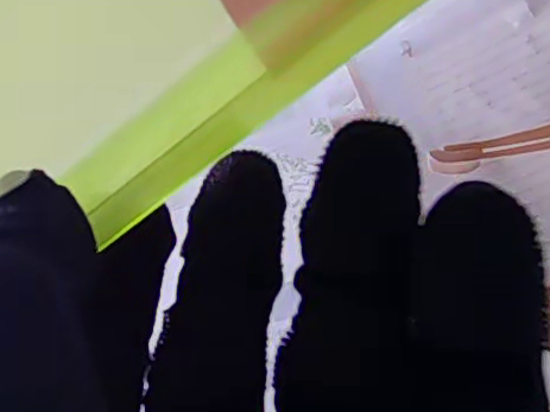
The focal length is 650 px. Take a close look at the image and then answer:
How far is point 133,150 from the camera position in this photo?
0.146m

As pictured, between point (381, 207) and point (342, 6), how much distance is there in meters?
0.047

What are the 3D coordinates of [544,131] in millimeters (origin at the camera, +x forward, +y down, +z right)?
(695, -72, 257)

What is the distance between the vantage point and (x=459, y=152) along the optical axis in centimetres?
71.1

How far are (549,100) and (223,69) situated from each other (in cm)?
62.1

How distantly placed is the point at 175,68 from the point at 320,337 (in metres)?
0.072

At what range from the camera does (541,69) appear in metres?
0.703

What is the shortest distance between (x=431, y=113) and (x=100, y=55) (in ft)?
1.990

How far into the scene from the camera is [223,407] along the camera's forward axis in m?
0.124

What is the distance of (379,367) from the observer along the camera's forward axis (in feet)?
0.375

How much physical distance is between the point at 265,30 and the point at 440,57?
0.625 m

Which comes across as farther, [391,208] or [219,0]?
[219,0]

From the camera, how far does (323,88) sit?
756mm

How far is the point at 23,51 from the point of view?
0.170 meters

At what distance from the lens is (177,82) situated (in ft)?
0.488

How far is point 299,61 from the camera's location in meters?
0.142

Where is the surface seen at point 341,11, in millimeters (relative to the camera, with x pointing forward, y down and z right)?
(142, -40, 13)

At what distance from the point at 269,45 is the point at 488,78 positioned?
2.033 feet

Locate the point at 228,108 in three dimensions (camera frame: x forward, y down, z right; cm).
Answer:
(14.3, -2.1, -1.1)
